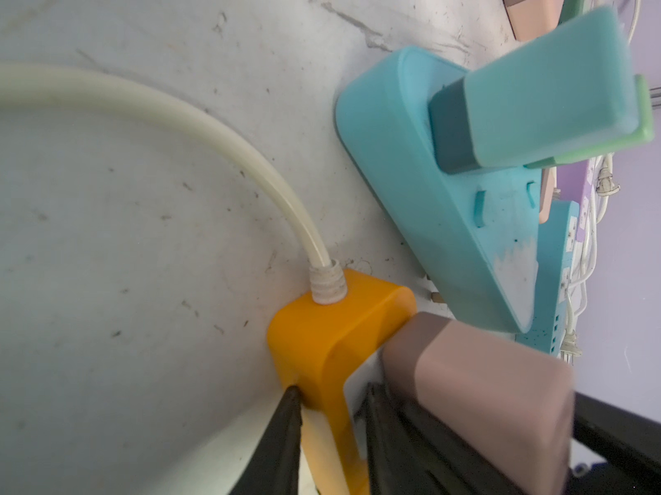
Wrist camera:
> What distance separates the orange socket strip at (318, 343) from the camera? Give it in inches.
3.3
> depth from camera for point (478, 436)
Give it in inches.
2.8
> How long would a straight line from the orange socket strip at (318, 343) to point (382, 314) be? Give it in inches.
0.9
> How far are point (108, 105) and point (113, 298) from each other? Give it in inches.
1.7
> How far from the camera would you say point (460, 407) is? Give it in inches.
2.9
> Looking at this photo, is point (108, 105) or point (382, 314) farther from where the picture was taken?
point (382, 314)
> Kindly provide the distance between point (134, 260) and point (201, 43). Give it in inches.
2.3
